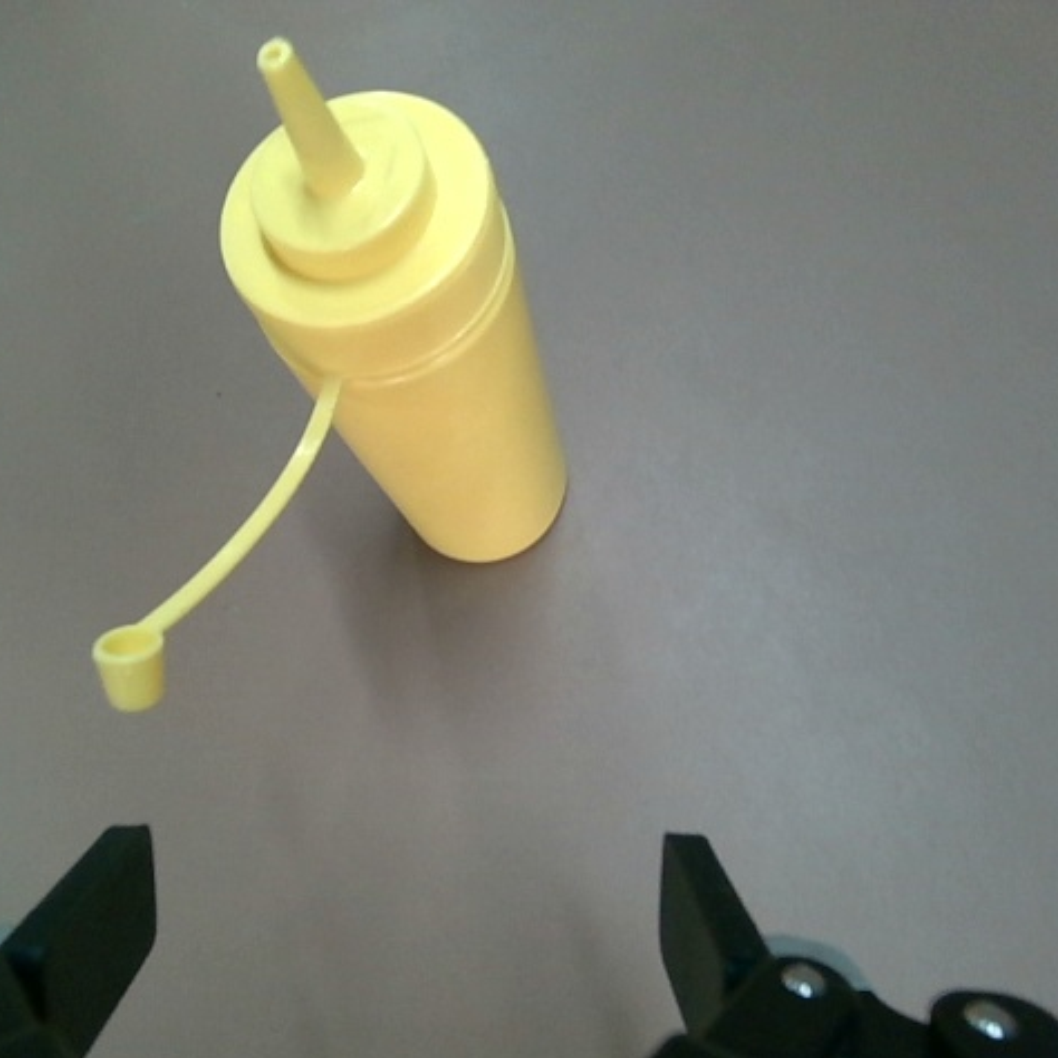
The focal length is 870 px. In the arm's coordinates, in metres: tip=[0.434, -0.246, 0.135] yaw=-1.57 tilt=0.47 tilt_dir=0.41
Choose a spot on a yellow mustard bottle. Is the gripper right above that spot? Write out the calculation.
Yellow mustard bottle: pixel (369, 246)
Where the gripper would land: (520, 837)
Offset right in the picture ≈ -0.002 m
Offset up in the picture ≈ 0.114 m
Picture right, in the arm's axes = (cos(yaw), sin(yaw)) = (cos(-1.57), sin(-1.57)) = (0.001, -1.000)
Picture up, in the arm's axes = (-sin(yaw), cos(yaw)) = (1.000, 0.001)
Move = offset right × picture right + offset up × picture up = -0.002 × (0.001, -1.000) + 0.114 × (1.000, 0.001) = (0.114, 0.002) m
Goal = tip + move = (0.434, -0.246) + (0.114, 0.002) = (0.548, -0.244) m
Distance to move = √(0.114² + 0.002²) = 0.114 m
Lined up (within 0.02 m)? 0.114 ≥ 0.02, so no
